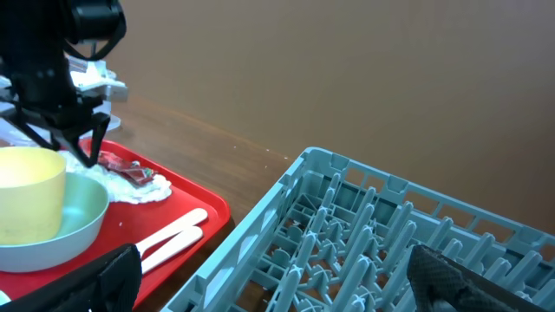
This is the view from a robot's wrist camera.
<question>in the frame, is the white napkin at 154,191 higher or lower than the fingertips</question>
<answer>Higher.</answer>
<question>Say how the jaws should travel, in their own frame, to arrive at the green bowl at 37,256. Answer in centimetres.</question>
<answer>Left 21.0 centimetres, down 11.2 centimetres and forward 11.3 centimetres.</answer>
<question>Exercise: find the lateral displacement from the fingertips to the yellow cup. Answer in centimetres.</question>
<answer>Left 24.6 centimetres.</answer>
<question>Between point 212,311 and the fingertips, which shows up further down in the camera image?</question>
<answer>Point 212,311.</answer>
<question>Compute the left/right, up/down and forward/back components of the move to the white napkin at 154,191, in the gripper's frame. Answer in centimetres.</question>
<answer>Left 17.2 centimetres, down 14.1 centimetres and forward 26.8 centimetres.</answer>
